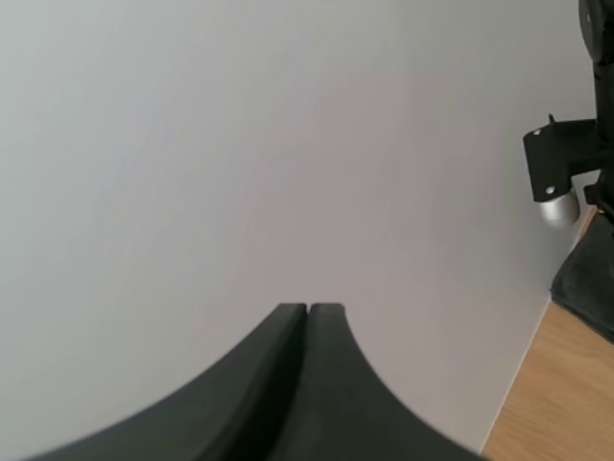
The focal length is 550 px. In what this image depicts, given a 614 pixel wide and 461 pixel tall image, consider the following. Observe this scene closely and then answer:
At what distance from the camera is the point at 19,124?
15.47 inches

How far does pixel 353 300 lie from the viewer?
0.512 m

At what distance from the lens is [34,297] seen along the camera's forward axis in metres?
0.422

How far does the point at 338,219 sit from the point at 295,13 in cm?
17.8

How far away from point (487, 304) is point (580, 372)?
0.110 metres

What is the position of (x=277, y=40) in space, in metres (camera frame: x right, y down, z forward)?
(-0.024, -0.153, 0.439)

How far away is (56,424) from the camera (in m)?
0.448

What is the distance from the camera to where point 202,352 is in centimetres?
47.4

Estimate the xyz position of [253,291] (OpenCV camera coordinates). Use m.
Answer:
(-0.044, 0.051, 0.478)

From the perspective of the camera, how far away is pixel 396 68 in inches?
18.81

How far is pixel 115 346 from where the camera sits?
0.450 metres

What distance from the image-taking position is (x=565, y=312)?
0.565 meters

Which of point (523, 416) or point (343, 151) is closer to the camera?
point (343, 151)

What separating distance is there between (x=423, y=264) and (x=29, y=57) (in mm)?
366

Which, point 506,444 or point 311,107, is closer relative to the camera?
point 311,107

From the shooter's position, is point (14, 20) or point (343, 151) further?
point (343, 151)

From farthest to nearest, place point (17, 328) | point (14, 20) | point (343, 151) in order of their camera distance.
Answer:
point (343, 151)
point (17, 328)
point (14, 20)

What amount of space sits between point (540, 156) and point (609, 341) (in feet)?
0.715

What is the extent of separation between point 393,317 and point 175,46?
1.011 ft

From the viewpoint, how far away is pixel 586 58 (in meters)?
0.542

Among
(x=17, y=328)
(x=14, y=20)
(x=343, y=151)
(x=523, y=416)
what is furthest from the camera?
(x=523, y=416)

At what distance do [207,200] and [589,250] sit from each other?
0.395 meters

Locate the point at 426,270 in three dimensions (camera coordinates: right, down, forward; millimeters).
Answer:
(116, 38, 532)
